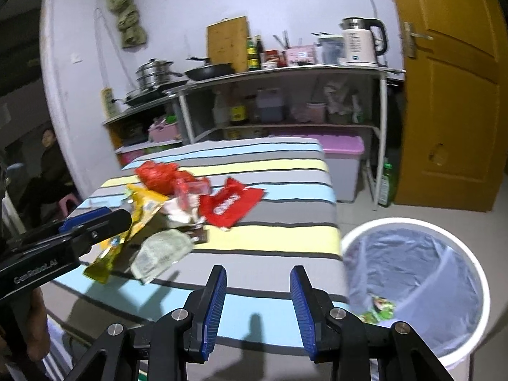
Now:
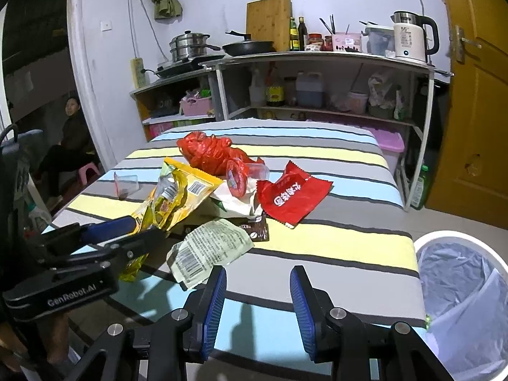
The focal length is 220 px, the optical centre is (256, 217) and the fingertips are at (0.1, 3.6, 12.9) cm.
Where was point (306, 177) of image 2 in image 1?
[244, 188]
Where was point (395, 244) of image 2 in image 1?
[318, 234]
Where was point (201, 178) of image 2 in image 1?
[154, 198]
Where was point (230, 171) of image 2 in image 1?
[176, 190]
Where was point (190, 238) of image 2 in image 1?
[145, 245]
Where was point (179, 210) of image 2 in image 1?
[137, 224]
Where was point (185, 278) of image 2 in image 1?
[143, 276]
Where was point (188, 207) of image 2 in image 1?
[142, 221]
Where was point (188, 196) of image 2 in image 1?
[143, 213]
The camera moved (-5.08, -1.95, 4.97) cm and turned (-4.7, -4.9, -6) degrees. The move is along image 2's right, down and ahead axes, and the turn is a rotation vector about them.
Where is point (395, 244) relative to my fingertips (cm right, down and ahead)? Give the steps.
In image 1: (318, 234)
Lens distortion: too large to triangulate
Estimated depth ≈ 18.9 cm
Right of the camera ≈ 14.1 cm
Down from the camera ≈ 2.7 cm
Offset = (right, down, depth) − fingertips = (14.1, 2.7, 18.9) − (0.1, 3.6, 12.9) = (14.0, -0.9, 6.0) cm
Would closing now pinch that exact spot? no
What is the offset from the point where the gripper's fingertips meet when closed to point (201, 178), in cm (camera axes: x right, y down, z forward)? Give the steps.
In image 1: (154, 198)
Lens distortion: too large to triangulate
Estimated depth ≈ 22.6 cm
Right of the camera ≈ -5.8 cm
Down from the camera ≈ -4.1 cm
Offset = (right, down, depth) − fingertips = (-5.8, -4.1, 22.6) − (0.1, 3.6, 12.9) = (-5.9, -7.7, 9.7) cm
Would closing now pinch that exact spot? no
